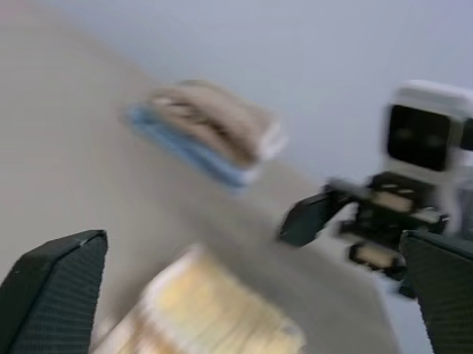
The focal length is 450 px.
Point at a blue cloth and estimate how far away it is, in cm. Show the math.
Position in the image: (188, 149)
Endpoints: (127, 113), (249, 183)
Apparent size = sqrt((249 - 127)**2 + (183 - 113)**2) = 141 px
Actual size ~ 15.3 cm
Depth = focal length * actual size / apparent size = 450 * 15.3 / 141 = 48.8 cm
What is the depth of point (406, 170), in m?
0.266
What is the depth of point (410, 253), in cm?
10.1
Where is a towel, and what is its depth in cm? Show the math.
Position in the image: (234, 126)
Endpoints: (167, 86), (276, 154)
Apparent size = sqrt((276 - 167)**2 + (154 - 86)**2) = 128 px
Actual size ~ 13.7 cm
Depth = focal length * actual size / apparent size = 450 * 13.7 / 128 = 48.2 cm
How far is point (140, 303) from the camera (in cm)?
25.1
